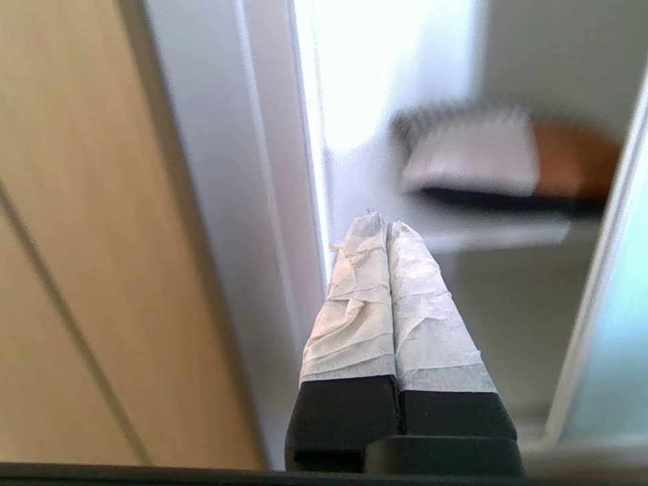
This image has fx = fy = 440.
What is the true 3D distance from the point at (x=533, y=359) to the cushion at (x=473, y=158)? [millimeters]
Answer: about 634 mm
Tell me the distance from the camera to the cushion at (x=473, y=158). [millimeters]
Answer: about 689 mm
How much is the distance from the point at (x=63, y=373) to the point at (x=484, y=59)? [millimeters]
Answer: about 1009 mm
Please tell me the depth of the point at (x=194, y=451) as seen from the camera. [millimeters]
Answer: about 643 mm
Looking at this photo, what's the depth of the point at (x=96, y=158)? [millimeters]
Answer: about 410 mm
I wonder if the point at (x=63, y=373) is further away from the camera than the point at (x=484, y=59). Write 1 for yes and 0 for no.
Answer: 0
